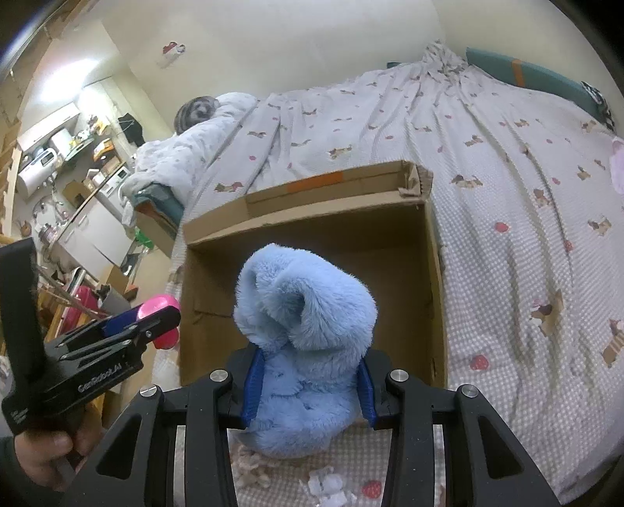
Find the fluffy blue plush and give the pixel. (304, 332)
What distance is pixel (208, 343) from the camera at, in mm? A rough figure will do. Looks like 296 mm.
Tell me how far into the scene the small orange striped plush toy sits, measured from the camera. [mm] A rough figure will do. I don't see any small orange striped plush toy in this image.
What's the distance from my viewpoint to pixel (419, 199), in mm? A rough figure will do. About 194 mm from the camera.
